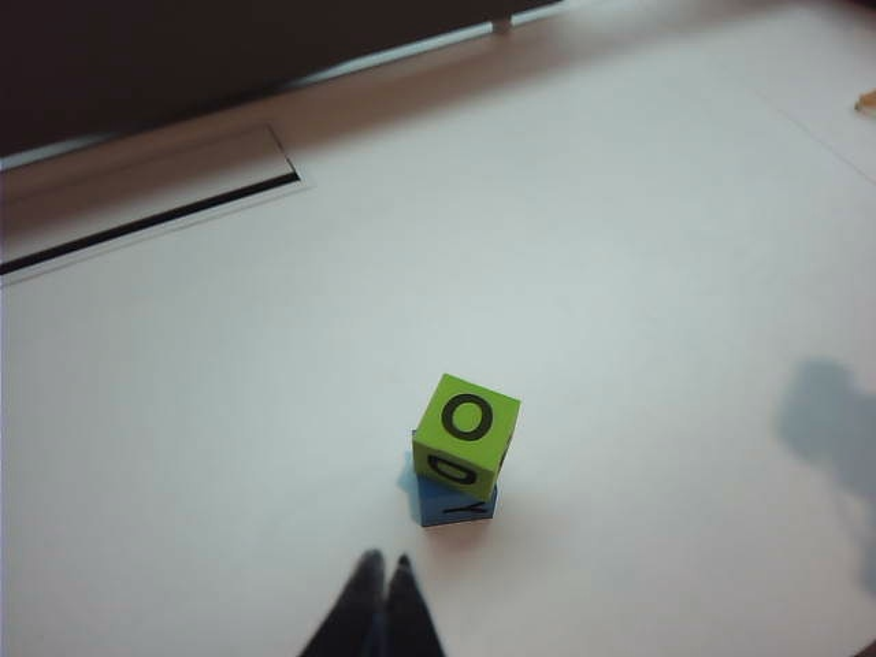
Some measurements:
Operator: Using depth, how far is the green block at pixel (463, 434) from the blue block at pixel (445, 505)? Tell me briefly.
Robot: Somewhere around 6.8 centimetres.
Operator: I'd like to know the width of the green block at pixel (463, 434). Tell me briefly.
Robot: About 5.2 centimetres.
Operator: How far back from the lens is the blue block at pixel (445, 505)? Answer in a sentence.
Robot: The camera is 40.0 centimetres from the blue block at pixel (445, 505).
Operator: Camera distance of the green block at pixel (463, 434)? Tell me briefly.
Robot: 35.8 centimetres.
